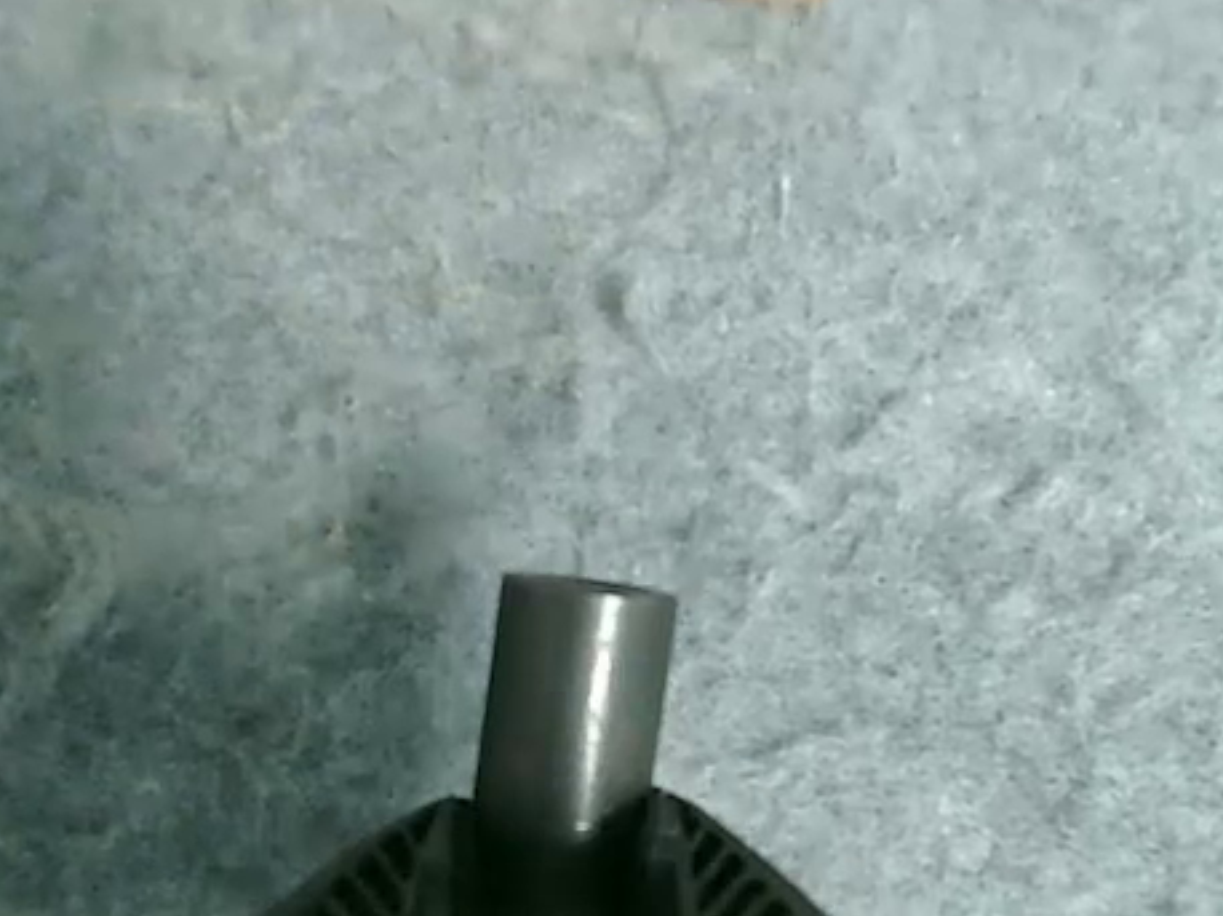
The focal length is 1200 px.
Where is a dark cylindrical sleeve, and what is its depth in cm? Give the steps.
Position in the image: (586, 684)
Opposite edges: (479, 746), (653, 770)
Apparent size = √((653 − 479)² + (770 − 746)²) = 176 px
Real size ≈ 1.8 cm
Depth = focal length × real size ÷ apparent size = 1200 × 1.8 ÷ 176 = 12.3 cm
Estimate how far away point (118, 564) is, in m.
0.169
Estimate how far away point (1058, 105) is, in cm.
21.9
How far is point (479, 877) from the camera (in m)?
0.124
